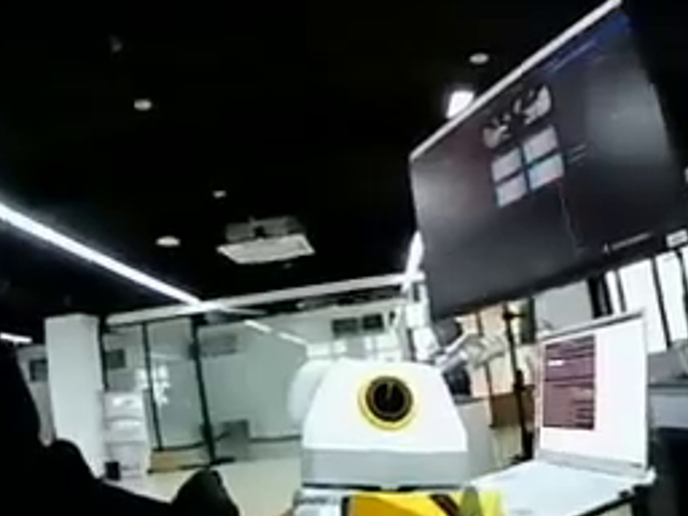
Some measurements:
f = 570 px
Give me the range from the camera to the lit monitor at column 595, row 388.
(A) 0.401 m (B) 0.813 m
(B) 0.813 m
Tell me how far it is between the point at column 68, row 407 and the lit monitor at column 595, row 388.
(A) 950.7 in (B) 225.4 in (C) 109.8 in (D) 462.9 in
(B) 225.4 in
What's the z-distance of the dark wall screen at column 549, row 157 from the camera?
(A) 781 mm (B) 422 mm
(A) 781 mm
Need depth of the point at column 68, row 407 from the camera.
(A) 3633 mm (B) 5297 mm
(B) 5297 mm
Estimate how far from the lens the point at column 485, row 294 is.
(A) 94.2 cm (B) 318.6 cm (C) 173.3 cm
(A) 94.2 cm
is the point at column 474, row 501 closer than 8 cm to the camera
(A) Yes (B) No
(B) No
